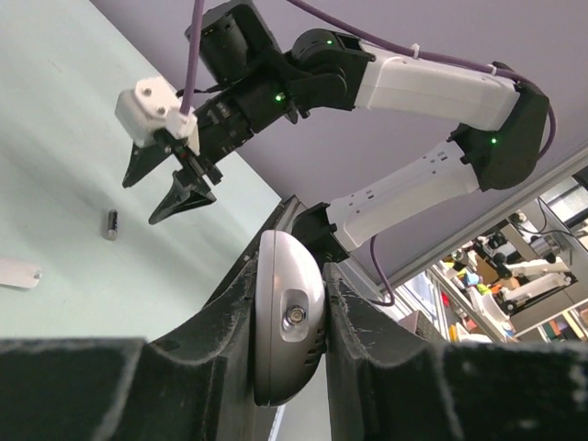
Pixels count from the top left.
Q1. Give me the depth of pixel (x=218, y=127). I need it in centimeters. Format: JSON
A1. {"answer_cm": 39.7}

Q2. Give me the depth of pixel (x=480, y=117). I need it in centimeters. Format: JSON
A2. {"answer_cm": 43.1}

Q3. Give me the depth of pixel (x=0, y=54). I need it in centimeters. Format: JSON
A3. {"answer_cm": 50.8}

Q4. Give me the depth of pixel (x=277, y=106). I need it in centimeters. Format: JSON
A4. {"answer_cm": 40.4}

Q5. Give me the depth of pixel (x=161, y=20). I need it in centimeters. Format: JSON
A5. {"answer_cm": 78.3}

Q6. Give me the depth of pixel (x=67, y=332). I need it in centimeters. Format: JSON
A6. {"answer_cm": 35.9}

